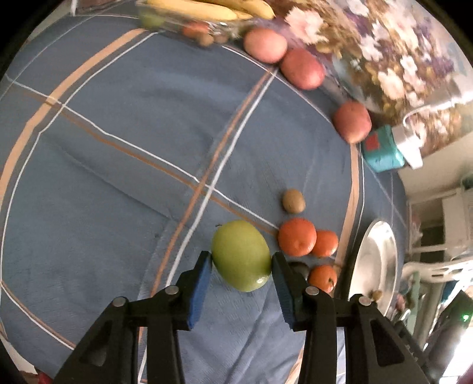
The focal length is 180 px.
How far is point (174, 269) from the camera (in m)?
0.140
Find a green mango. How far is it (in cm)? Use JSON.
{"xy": [241, 255], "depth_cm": 11.0}
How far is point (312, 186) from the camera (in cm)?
21.9
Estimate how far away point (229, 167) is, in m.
0.176
